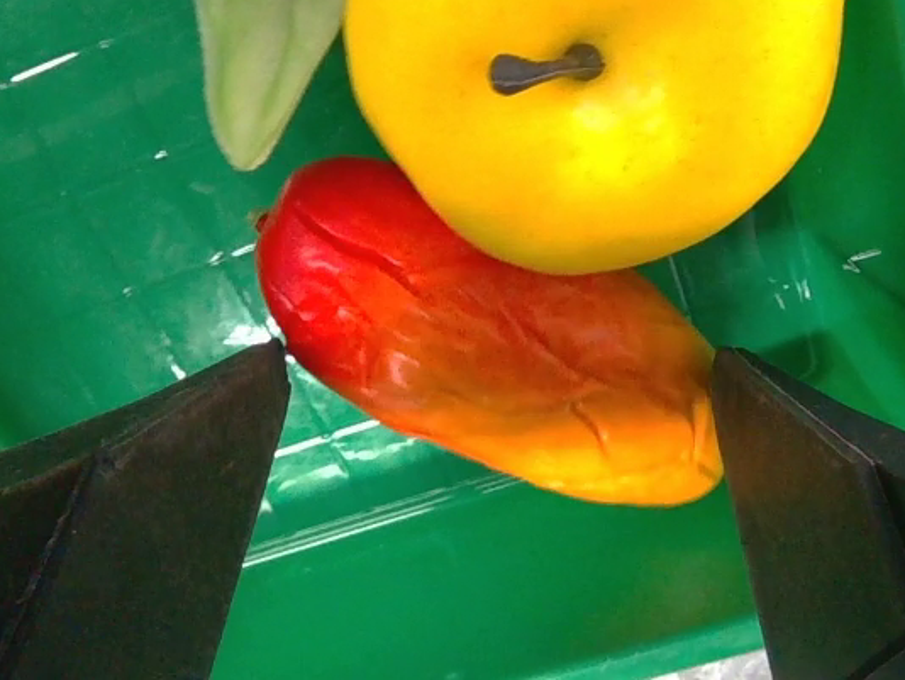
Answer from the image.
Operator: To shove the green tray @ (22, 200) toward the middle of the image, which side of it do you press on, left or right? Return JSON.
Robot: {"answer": "left"}
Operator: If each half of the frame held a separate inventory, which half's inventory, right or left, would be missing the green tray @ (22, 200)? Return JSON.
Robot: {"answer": "right"}
